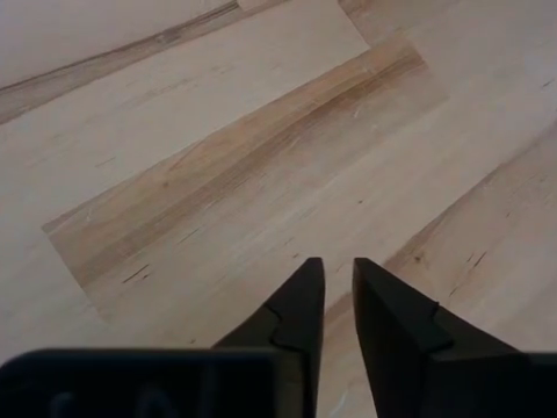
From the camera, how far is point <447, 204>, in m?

It's about 0.192 metres away.

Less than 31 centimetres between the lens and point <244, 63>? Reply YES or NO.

YES

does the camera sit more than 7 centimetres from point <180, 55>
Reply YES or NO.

YES

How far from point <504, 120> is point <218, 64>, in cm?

roughly 16.6 centimetres

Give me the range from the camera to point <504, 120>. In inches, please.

8.4 inches or so.

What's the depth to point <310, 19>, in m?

Depth: 0.198 metres.

